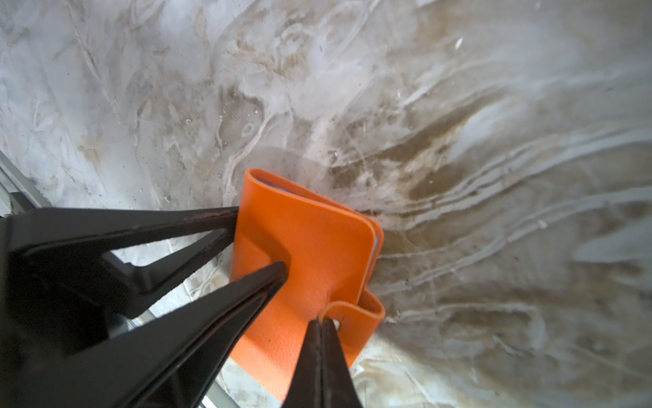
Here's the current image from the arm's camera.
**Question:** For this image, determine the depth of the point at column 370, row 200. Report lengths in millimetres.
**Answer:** It's roughly 99 millimetres from the lens.

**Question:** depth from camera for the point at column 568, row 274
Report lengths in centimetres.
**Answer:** Roughly 7.3 centimetres from the viewpoint.

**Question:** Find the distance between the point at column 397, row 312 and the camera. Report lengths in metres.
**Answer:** About 0.101 metres.

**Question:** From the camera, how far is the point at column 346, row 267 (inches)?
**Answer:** I'd estimate 3.7 inches.

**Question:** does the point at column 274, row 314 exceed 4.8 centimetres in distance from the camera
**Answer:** Yes

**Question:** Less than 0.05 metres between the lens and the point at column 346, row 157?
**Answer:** No

